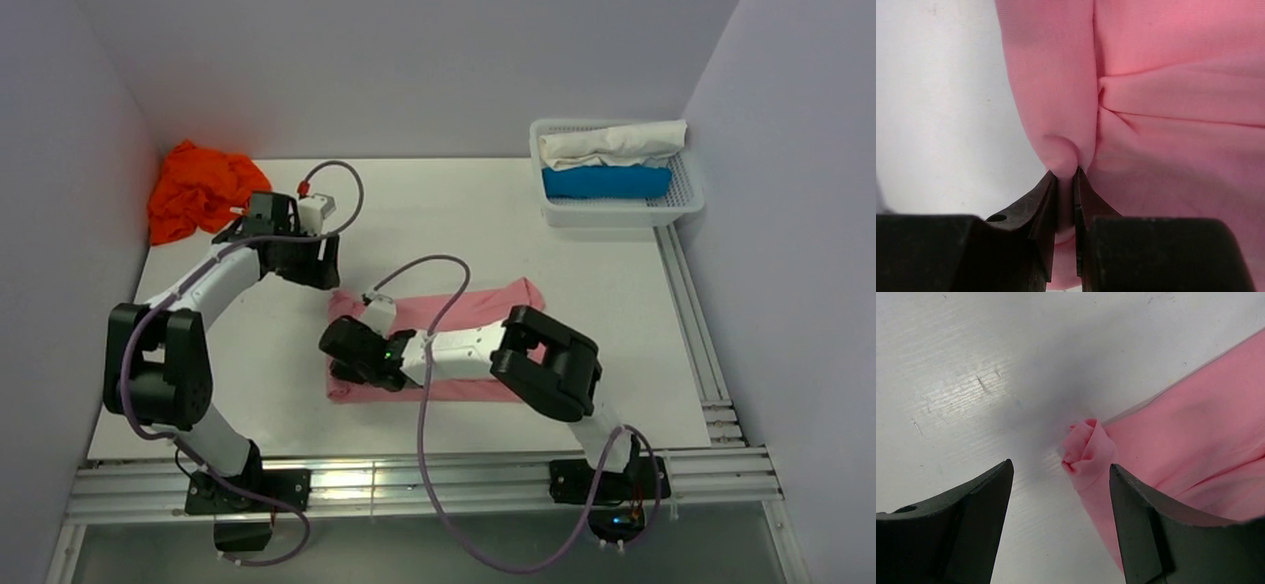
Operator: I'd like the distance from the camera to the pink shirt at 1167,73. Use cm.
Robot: 10.4 centimeters
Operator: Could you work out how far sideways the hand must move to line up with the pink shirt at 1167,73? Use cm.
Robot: 4.6 centimeters right
